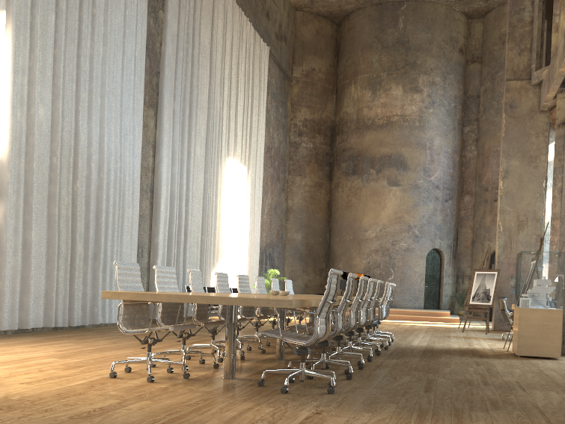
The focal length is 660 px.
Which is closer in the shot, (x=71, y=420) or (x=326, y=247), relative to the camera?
(x=71, y=420)

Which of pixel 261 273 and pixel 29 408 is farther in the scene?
pixel 261 273

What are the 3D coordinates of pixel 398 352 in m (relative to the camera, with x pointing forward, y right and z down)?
(9.34, 1.68, 2.02)

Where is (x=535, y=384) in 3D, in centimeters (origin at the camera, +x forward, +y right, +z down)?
(637, 252, 171)

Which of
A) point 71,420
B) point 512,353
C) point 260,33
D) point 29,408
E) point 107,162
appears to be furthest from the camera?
point 260,33

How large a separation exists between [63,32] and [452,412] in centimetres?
872

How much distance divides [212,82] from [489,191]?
12.3m

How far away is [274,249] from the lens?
23.9 metres

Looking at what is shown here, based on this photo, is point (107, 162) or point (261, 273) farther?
point (261, 273)

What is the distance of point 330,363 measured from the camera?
6.31 meters

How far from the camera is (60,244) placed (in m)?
10.5

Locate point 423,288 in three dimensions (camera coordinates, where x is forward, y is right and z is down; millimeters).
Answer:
(24109, 5219, 2821)

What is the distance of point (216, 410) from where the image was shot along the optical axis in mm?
4285

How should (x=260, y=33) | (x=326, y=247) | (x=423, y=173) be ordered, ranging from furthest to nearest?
(x=326, y=247) → (x=423, y=173) → (x=260, y=33)

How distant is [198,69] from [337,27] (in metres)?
12.6

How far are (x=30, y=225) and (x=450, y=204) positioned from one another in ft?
60.1

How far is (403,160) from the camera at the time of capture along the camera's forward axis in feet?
80.5

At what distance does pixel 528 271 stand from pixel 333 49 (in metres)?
34.3

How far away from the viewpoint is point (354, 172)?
83.0 feet

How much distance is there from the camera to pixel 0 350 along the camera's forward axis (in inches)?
291

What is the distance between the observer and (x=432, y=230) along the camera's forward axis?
24450mm

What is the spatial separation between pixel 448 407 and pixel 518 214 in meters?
13.3

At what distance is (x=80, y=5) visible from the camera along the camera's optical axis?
1138 centimetres
